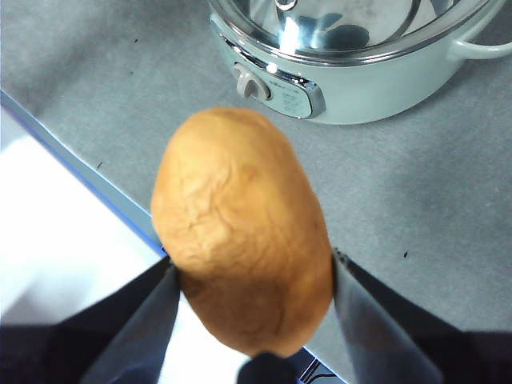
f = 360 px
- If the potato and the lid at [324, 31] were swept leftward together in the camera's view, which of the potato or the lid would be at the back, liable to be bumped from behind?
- The lid
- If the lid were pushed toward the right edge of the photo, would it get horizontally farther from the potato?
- Yes
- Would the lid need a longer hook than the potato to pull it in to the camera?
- Yes
